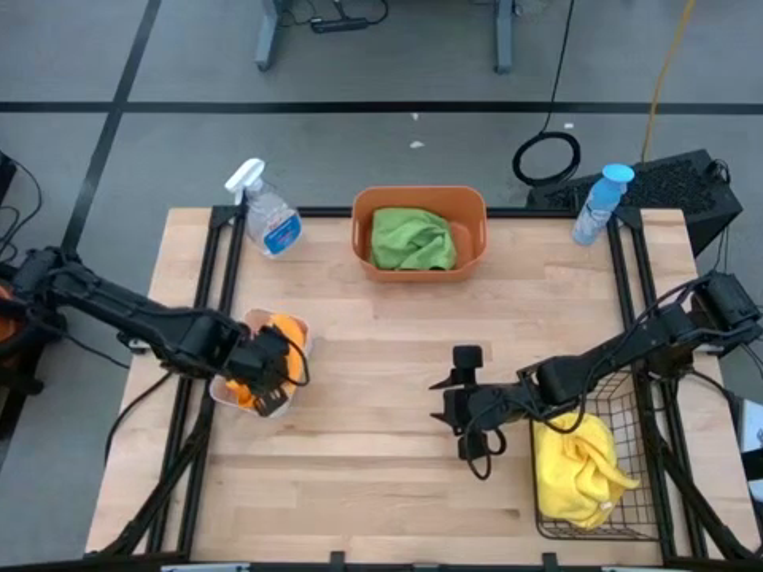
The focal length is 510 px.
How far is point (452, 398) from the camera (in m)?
0.785
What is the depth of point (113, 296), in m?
0.714
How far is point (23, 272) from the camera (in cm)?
72.4
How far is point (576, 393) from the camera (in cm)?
72.3
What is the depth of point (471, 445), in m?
0.824
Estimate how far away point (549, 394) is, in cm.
74.7
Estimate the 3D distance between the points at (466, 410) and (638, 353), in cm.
26.7
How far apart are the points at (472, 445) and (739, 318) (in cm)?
42.8
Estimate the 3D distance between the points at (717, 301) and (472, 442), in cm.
41.7
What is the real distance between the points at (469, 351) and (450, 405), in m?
0.106
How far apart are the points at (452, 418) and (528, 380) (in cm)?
13.3
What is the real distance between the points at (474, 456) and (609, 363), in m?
0.271
